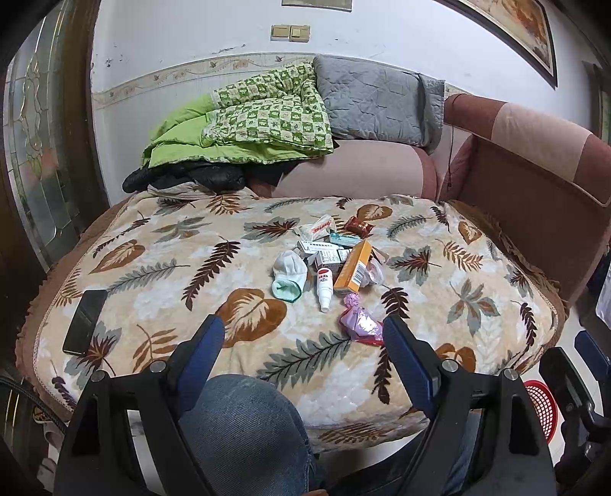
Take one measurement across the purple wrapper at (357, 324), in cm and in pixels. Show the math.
Actual span ≈ 4.5 cm
Edge pixels: (346, 333), (370, 315)
Apparent span = sqrt((370 - 346)^2 + (333 - 315)^2) = 30 px
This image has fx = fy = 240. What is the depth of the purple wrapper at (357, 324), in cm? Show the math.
Distance = focal length * actual span / apparent span = 240 * 4.5 / 30 = 36.0 cm
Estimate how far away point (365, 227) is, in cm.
61.2
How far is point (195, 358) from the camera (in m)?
0.081
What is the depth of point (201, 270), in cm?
45.8
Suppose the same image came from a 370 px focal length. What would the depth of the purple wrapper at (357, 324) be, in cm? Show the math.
Distance = focal length * actual span / apparent span = 370 * 4.5 / 30 = 55.5 cm
